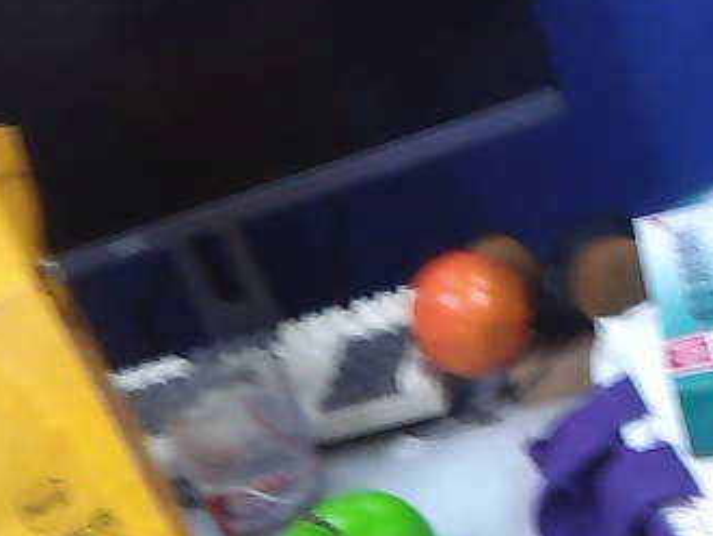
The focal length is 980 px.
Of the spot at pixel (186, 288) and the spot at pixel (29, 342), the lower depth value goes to the spot at pixel (29, 342).
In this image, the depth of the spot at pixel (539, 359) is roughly 615 millimeters.
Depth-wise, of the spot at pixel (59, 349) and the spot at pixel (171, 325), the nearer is the spot at pixel (59, 349).
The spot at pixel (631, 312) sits 535 millimeters from the camera.
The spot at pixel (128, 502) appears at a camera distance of 456 millimeters.
